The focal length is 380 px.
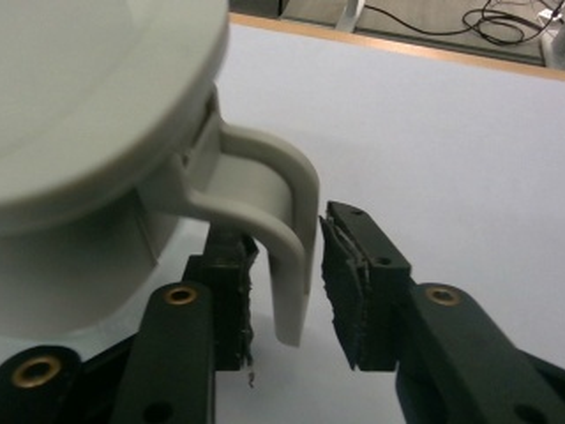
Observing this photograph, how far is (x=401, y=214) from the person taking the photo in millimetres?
187

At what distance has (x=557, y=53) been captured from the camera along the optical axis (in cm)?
132.7

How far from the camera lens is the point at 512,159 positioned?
8.39 inches

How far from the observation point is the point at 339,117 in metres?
0.226

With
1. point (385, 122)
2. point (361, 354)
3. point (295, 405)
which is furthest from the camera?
point (385, 122)

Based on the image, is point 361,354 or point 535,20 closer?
point 361,354

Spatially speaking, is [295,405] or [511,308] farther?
[511,308]

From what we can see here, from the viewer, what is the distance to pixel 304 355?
14.5cm

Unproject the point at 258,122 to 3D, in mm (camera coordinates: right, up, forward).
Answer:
(-14, 51, 218)

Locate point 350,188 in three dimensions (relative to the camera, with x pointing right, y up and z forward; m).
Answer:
(0.034, 0.012, 0.195)

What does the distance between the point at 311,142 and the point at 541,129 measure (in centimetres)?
13.2

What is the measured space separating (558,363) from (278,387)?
10.6 centimetres

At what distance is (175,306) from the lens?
0.213 ft

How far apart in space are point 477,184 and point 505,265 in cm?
4.6

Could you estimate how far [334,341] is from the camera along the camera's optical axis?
149 mm

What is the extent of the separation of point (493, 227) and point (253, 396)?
0.438ft

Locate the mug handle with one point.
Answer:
(290,239)

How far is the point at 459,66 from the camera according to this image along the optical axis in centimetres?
26.1
